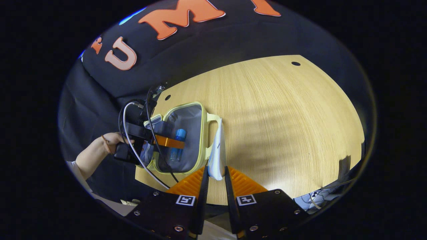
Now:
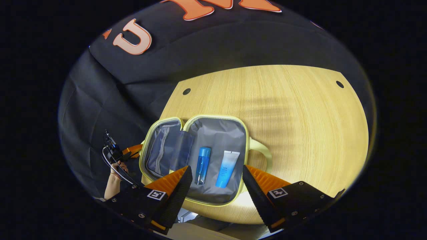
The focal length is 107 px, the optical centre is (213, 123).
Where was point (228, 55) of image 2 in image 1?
[193, 64]
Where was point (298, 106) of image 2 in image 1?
[250, 87]
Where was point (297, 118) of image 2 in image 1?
[250, 94]
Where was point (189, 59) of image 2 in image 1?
[166, 71]
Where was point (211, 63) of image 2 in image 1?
[182, 72]
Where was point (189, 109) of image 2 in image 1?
[170, 109]
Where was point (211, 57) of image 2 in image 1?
[182, 67]
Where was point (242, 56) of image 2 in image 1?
[203, 62]
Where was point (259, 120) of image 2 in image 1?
[220, 103]
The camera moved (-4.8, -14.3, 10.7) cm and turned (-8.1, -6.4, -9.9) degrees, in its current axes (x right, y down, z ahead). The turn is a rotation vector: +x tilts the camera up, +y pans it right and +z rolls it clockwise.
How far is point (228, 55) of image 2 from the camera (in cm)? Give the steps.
Same point in image 1: (193, 64)
Lens distortion: too large to triangulate
Depth by eye ≈ 37.1 cm
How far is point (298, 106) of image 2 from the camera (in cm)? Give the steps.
Same point in image 1: (250, 87)
Lens distortion: too large to triangulate
Depth by eye ≈ 28.6 cm
